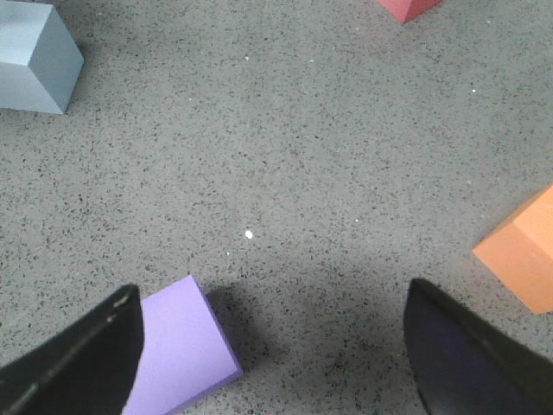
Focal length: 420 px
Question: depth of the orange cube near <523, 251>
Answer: approximately 27 cm

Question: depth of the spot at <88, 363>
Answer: approximately 8 cm

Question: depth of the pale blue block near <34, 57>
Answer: approximately 31 cm

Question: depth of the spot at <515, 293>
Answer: approximately 30 cm

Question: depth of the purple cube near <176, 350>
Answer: approximately 23 cm

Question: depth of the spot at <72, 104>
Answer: approximately 37 cm

